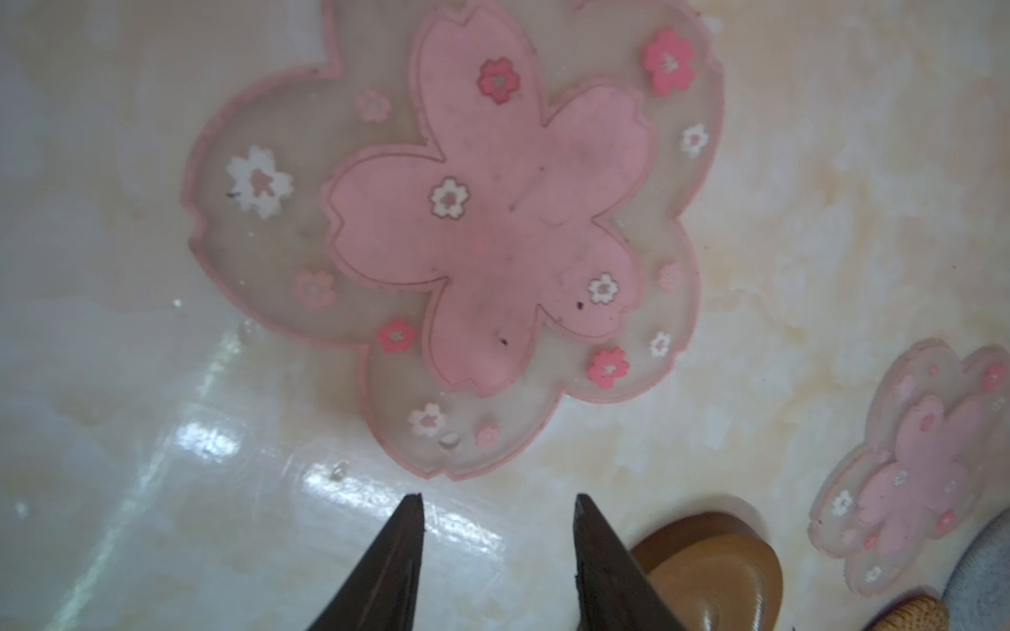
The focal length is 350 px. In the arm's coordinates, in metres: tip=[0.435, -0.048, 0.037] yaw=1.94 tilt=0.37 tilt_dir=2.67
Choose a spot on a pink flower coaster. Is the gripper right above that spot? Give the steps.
Pink flower coaster: pixel (485, 222)
Going straight down, the gripper lands at: (471, 450)
Error right in the image ≈ 0.005 m
Error up in the image ≈ 0.071 m
Image right, in the arm's axes = (cos(yaw), sin(yaw)) = (cos(1.94), sin(1.94)) = (-0.361, 0.933)
Image up, in the arm's axes = (-sin(yaw), cos(yaw)) = (-0.933, -0.361)
Move = error right × image right + error up × image up = 0.005 × (-0.361, 0.933) + 0.071 × (-0.933, -0.361) = (-0.068, -0.021) m
New position = tip + move = (0.435, -0.048) + (-0.068, -0.021) = (0.367, -0.069) m
Length of the move = √((-0.068)² + (-0.021)²) = 0.071 m
Lined up (within 0.02 m)? 0.071 ≥ 0.02, so no
